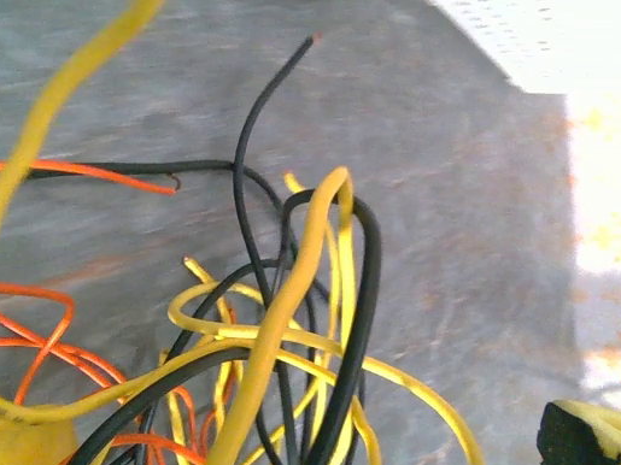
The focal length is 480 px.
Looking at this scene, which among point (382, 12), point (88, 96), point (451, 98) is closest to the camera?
point (88, 96)

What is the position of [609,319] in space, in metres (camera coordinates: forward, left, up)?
(0.569, -0.358, -0.105)

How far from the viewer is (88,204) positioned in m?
0.132

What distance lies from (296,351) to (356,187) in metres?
0.085

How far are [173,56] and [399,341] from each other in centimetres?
17.5

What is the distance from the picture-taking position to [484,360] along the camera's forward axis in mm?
333

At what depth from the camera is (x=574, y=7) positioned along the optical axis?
0.263m

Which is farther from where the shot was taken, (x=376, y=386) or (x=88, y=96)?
(x=376, y=386)

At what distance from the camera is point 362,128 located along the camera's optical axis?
238 mm

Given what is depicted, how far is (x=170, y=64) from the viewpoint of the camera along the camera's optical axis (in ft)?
0.513

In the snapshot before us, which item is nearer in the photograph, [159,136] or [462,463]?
[159,136]

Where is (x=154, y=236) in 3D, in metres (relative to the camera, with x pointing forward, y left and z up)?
(0.146, 0.048, -0.001)

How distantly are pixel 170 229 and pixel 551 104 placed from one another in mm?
492

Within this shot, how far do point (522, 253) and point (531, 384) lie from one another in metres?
0.113

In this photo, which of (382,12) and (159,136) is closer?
(159,136)

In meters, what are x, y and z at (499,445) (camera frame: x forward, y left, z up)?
(0.345, -0.140, -0.157)

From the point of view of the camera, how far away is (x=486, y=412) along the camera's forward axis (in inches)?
12.99

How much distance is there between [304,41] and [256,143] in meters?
0.059

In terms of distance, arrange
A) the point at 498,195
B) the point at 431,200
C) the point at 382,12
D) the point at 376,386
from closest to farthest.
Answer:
the point at 376,386 < the point at 382,12 < the point at 431,200 < the point at 498,195

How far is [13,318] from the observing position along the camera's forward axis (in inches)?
4.51

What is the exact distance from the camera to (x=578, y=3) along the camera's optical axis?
25.8cm

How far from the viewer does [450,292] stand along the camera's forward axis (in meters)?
0.300

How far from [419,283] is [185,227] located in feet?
0.514
